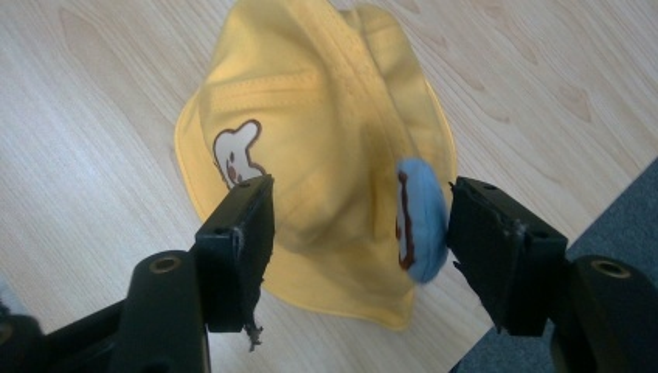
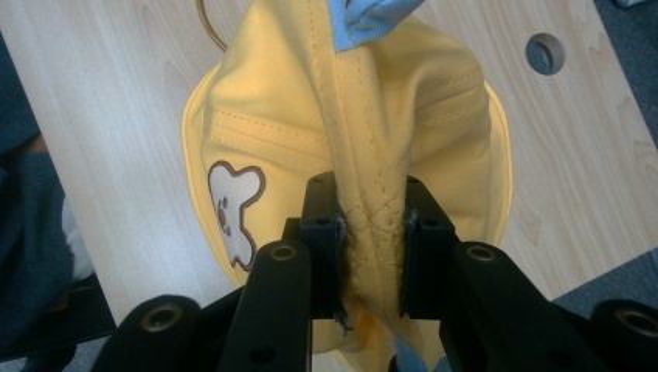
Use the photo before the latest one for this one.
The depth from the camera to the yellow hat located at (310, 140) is 5.9 in.
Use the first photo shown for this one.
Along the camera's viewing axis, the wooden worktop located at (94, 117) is 9.1 in out.
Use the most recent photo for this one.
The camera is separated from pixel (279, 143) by 4.4 in.
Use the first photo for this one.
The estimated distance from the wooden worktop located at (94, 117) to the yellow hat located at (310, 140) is 7.0 in.
